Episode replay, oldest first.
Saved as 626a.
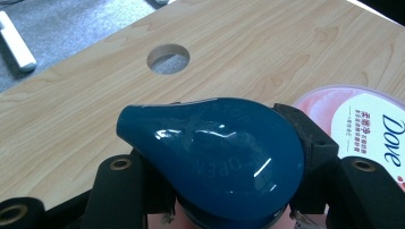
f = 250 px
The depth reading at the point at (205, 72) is 274 mm.
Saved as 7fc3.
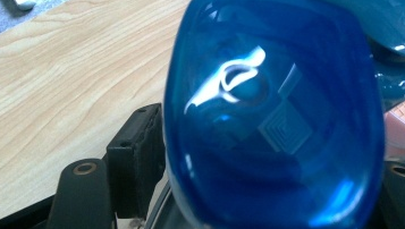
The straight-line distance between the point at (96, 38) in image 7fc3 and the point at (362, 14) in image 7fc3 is 238 mm.
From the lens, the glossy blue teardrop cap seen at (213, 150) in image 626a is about 69 mm away.
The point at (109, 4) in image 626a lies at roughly 1401 mm from the camera.
